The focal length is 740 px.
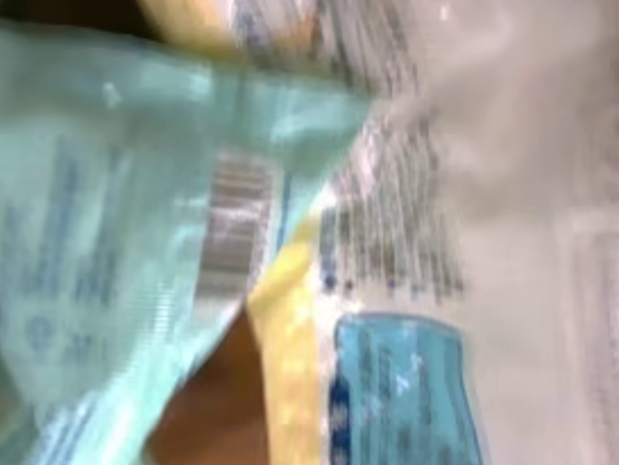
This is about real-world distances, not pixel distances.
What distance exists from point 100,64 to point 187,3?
0.020 metres

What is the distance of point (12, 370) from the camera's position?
0.120 metres

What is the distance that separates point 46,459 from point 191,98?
2.67 inches

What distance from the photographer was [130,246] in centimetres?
12.0

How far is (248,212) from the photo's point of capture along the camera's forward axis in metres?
0.122

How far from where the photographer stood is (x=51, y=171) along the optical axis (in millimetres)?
117

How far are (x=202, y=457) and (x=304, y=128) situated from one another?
0.113 meters

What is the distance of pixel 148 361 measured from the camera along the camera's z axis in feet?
0.406

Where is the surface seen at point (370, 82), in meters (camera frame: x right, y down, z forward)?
(0.011, -0.027, 0.135)

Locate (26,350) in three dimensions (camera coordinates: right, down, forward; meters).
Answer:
(-0.046, 0.019, 0.119)

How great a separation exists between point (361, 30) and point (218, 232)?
0.045 m

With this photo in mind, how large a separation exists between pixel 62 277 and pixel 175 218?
0.020 m

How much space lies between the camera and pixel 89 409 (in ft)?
0.406

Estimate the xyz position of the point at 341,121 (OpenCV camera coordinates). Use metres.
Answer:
(0.006, -0.019, 0.130)

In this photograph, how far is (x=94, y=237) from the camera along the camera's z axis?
0.118 meters

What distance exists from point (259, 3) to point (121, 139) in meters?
0.036

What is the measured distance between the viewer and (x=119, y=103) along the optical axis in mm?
122

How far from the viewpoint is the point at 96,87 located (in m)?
0.123
